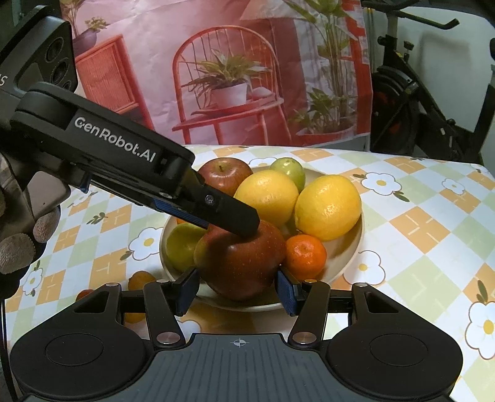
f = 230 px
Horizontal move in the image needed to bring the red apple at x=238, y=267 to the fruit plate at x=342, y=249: right.
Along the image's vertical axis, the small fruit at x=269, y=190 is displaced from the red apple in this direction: up.
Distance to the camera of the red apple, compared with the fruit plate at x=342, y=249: closer.
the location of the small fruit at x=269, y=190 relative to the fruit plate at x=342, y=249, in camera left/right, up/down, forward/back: 0.064 metres left, 0.050 metres up and 0.014 metres forward
